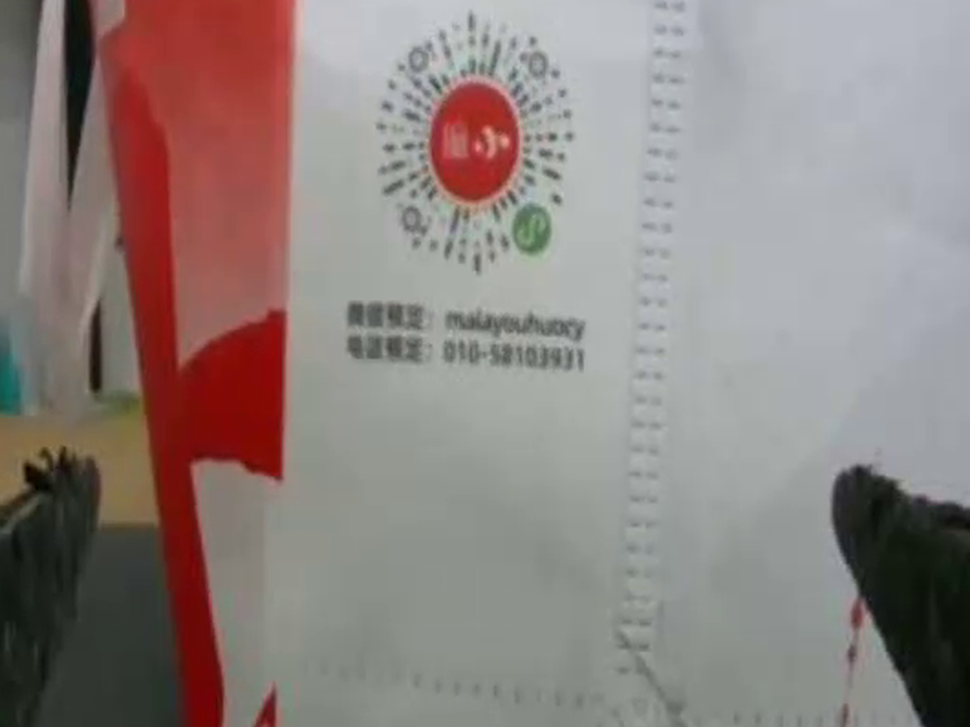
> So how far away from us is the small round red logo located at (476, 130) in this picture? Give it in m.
about 0.207 meters
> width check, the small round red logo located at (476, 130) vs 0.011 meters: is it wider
yes
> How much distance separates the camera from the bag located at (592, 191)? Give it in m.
about 0.205 meters
